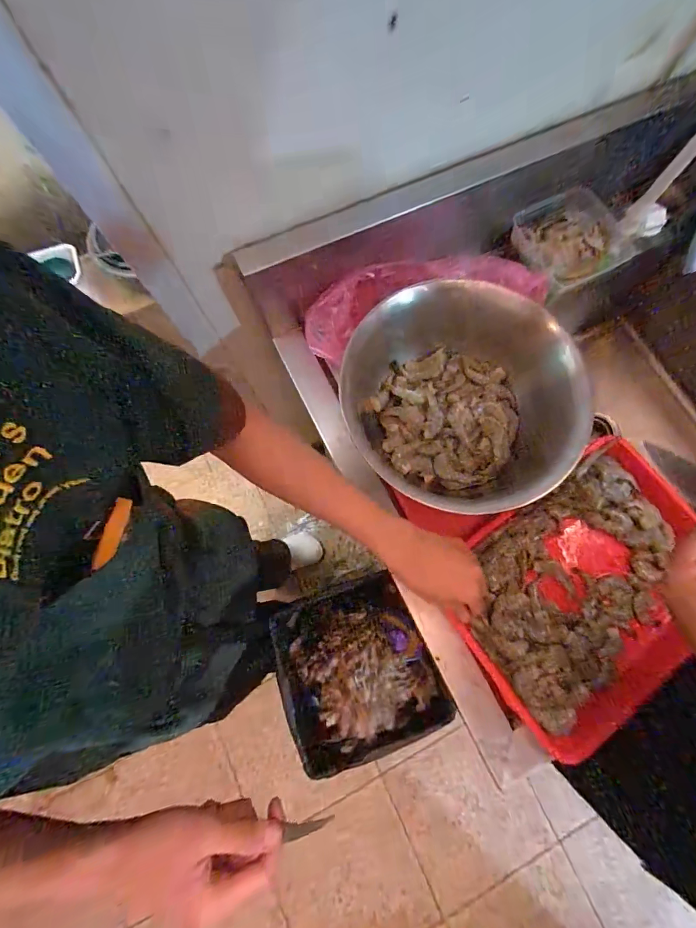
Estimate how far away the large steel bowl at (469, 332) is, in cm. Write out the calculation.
Edge pixels: (339, 398), (592, 398)
True size ≈ 36.6 cm
Apparent size = 592 - 339 = 253 px
Focal length ≈ 380 px
Depth = focal length · true size / apparent size = 380 · 36.6 / 253 = 55.0 cm
